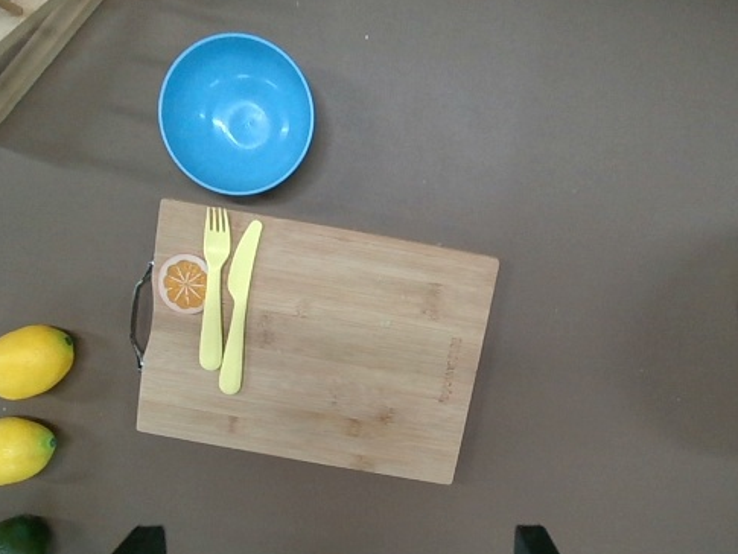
Quick one: depth of point (490, 512)? Report lengths in m.
Around 0.612 m.

Estimate, in the real 3D scene, the distance from point (291, 26) to point (562, 397). Report lengths in m.
Around 0.450 m.

Give me the depth of point (664, 29). Report lengths in m.
Around 0.559 m.

Estimate the true distance between point (664, 29) and point (259, 49). Report lengths in m.
Around 0.374 m.

What depth does the camera see point (562, 397) at? Report lengths in m.
Around 0.598 m.

Taking depth into account, what's the distance between point (490, 512) and point (320, 224)? Report lengths in m.
Around 0.351 m.

